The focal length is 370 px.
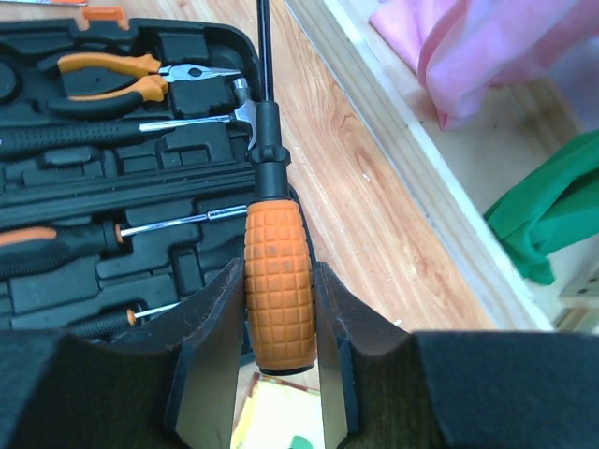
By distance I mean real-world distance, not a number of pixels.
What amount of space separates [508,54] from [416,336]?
35.7 cm

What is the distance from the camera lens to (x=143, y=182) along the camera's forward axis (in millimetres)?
282

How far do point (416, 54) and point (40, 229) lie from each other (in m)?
0.415

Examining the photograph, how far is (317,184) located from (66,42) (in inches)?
9.69

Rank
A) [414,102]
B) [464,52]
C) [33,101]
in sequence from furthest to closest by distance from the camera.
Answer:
1. [414,102]
2. [464,52]
3. [33,101]

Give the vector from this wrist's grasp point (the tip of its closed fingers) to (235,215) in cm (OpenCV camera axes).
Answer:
(-4.6, -2.5, 16.2)

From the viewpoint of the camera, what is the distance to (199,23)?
1.082 feet

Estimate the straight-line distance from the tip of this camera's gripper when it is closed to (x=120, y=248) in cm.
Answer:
17.9

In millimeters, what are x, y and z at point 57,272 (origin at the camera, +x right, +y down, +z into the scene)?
(-174, 37, 262)

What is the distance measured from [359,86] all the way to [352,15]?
4.48 inches

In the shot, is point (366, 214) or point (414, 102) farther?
point (414, 102)

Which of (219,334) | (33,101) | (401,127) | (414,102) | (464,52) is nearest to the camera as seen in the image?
(219,334)

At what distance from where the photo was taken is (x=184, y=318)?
0.278 ft

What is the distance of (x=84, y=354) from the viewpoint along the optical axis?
0.111 feet

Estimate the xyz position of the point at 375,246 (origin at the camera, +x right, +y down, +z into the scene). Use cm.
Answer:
(8.0, 2.5, 37.0)

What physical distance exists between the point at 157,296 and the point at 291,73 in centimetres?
26.2

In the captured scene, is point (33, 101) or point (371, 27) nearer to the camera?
point (33, 101)

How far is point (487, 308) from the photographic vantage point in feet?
1.278

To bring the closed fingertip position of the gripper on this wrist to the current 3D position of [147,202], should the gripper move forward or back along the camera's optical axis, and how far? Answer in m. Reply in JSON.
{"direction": "forward", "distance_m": 0.136}

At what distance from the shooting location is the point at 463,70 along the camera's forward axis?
326 millimetres

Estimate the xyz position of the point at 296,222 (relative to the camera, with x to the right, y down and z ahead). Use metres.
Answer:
(0.000, 0.000, 0.138)

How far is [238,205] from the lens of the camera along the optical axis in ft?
1.032

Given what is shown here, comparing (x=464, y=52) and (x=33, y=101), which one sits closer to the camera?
(x=33, y=101)

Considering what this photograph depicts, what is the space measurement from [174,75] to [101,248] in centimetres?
16.2

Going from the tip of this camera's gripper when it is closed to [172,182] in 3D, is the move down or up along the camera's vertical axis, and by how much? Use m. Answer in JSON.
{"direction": "up", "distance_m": 0.051}

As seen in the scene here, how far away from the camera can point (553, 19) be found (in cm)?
28.1

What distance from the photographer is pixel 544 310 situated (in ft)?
1.355
